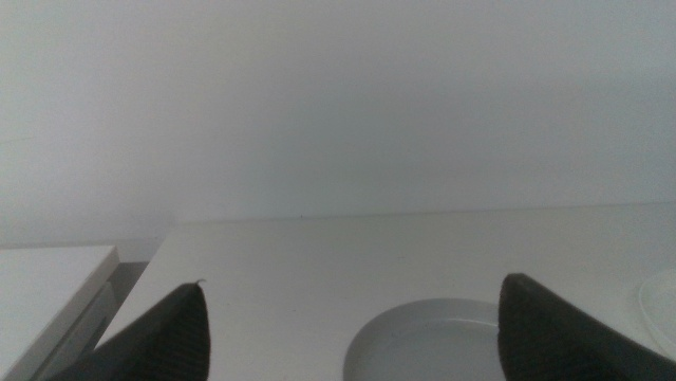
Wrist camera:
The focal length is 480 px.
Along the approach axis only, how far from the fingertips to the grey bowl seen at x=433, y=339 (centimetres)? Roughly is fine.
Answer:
24 cm
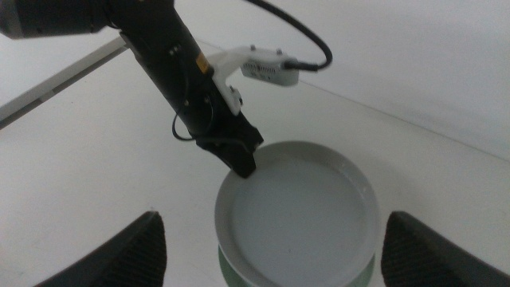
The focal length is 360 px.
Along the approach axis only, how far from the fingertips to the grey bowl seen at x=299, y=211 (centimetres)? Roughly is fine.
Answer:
25 cm
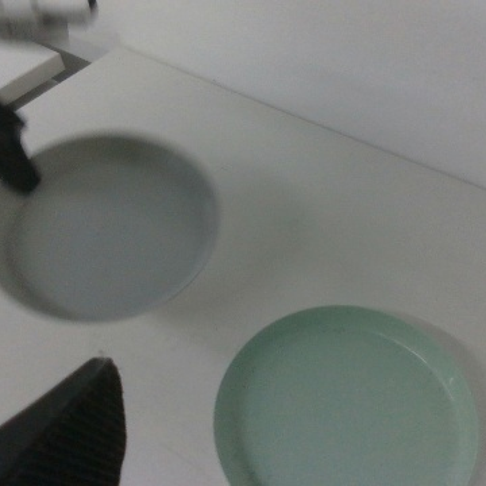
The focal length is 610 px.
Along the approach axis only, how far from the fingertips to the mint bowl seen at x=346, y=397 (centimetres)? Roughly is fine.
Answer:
30 cm
